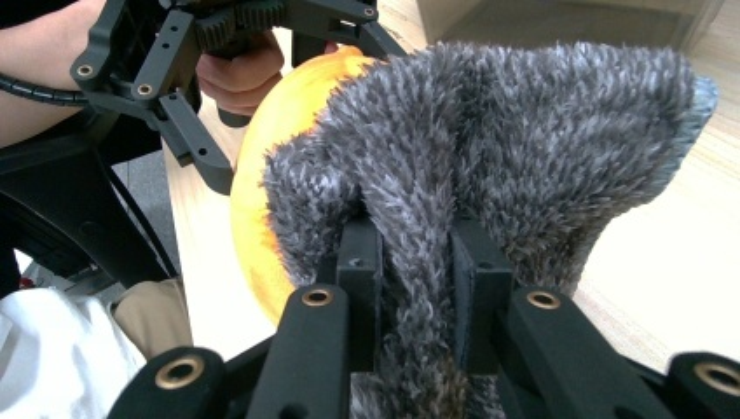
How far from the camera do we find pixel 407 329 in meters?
0.078

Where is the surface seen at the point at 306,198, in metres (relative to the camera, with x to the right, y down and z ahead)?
(-0.013, -0.002, 0.080)

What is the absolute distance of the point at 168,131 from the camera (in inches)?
5.74

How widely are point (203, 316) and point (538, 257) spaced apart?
0.210m

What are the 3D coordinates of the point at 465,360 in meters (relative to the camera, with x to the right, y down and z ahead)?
(0.019, 0.030, 0.075)

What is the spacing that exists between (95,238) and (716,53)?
0.626m

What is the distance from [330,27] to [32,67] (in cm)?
22.9

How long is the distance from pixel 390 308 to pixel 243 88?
18.3cm

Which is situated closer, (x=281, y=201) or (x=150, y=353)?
(x=281, y=201)

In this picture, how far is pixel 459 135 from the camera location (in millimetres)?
86

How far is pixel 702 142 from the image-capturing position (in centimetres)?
22.7

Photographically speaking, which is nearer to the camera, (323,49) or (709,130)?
(323,49)

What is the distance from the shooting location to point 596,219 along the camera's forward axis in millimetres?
89

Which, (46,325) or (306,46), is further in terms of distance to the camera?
(46,325)

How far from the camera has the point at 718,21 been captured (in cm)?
29.1

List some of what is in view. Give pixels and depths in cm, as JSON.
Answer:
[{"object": "orange plush toy", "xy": [288, 112], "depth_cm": 13.0}, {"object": "grey fuzzy cover", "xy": [524, 131], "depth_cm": 8.3}]

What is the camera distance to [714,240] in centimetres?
19.0

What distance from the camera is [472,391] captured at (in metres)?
0.088
